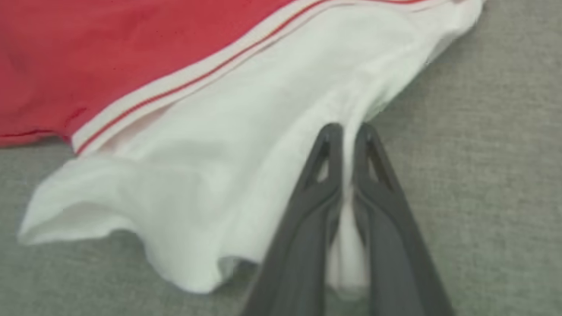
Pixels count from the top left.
What's the depth to the sleeve located at 248,148 (inches)?
4.3
Estimate depth: the point at 347,4. Answer in inches.
4.9
distance camera the point at 518,203
Answer in inches.
3.6
I'd like the distance from the camera to the point at 183,197. Answer in inches.
4.2
What's the z-distance of the point at 238,27 from the camera (inches)?
5.5
